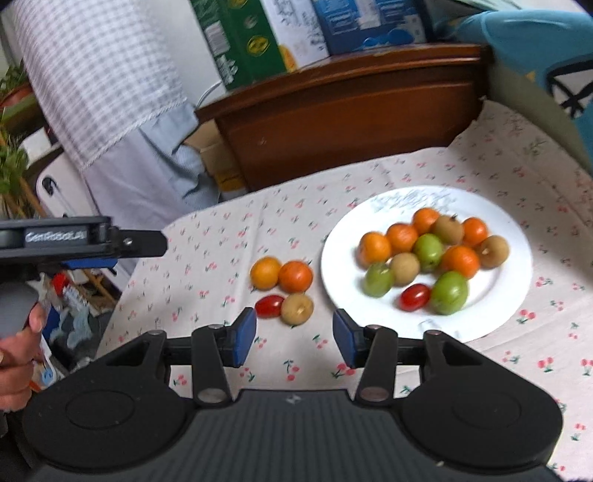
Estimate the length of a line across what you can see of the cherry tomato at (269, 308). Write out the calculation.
Physical size ≈ 2.1 cm
Endpoints: (269, 294), (269, 317)
Size in the image = 317 − 294 = 23 px
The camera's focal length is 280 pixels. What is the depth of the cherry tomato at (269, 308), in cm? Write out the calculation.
Depth = focal length × physical size / size in the image = 280 × 2.1 / 23 = 25.6 cm
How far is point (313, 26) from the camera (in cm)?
46.0
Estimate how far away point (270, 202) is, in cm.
41.2
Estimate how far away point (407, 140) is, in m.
0.397
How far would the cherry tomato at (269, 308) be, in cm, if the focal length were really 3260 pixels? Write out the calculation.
Depth = focal length × physical size / size in the image = 3260 × 2.1 / 23 = 297.7 cm
